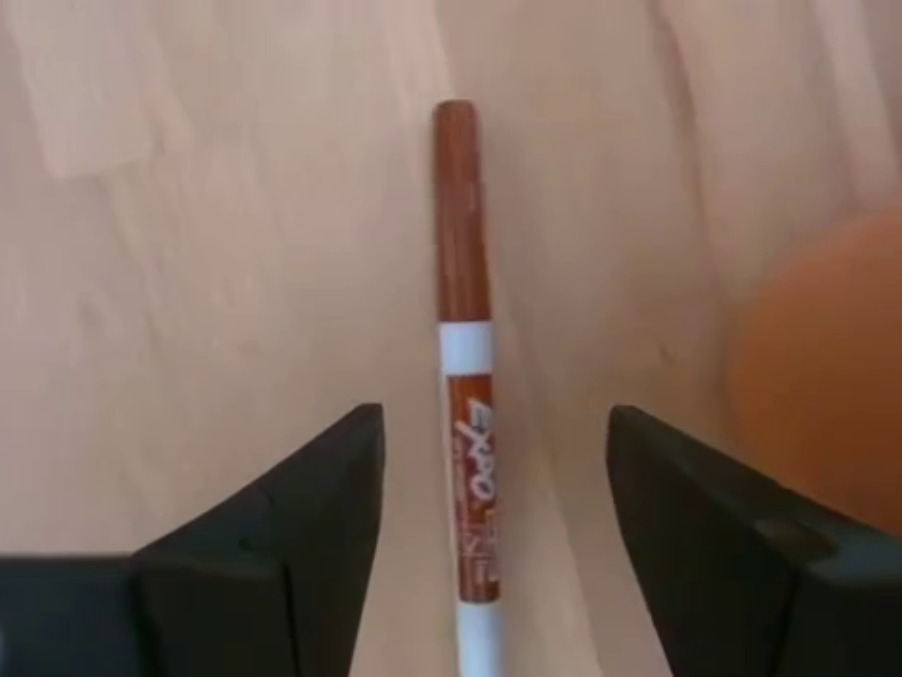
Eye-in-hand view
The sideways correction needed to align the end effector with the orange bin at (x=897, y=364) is 2 in right.
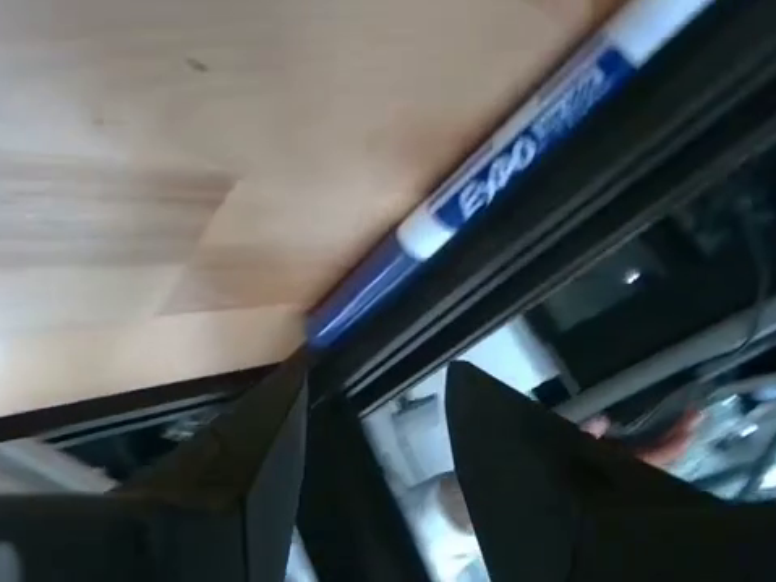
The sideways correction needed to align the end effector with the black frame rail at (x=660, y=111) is 2 in right.
